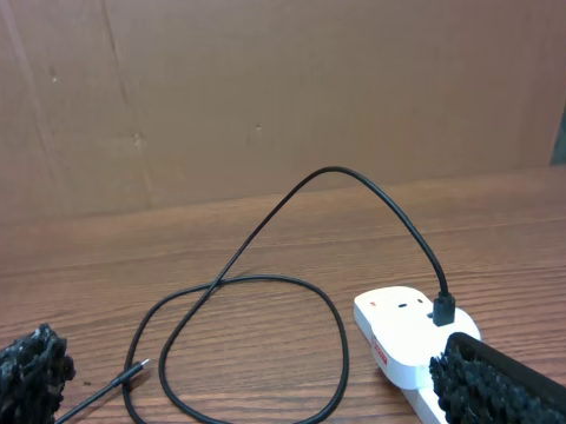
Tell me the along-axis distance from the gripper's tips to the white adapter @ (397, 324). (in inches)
Approximately 5.6 in.
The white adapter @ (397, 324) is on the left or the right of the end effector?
Right.
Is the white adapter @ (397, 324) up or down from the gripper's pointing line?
Down.
